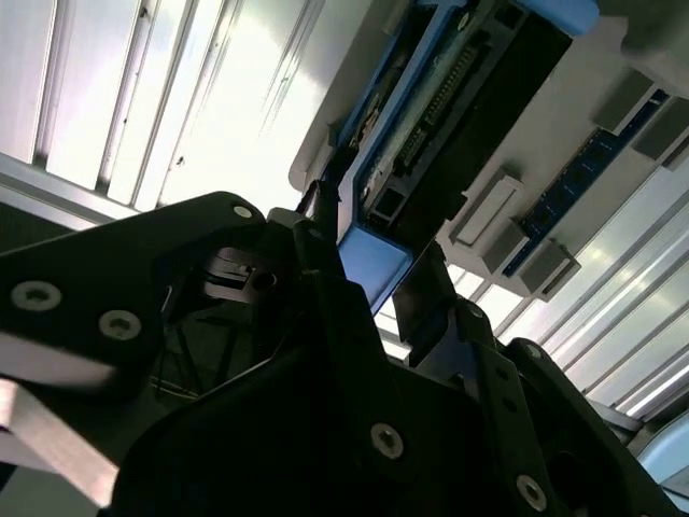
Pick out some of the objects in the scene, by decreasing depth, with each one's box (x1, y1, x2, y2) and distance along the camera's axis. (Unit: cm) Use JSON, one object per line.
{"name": "blue circuit board", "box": [503, 89, 669, 277], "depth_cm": 25.1}
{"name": "light blue plastic object", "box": [339, 224, 412, 313], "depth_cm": 12.8}

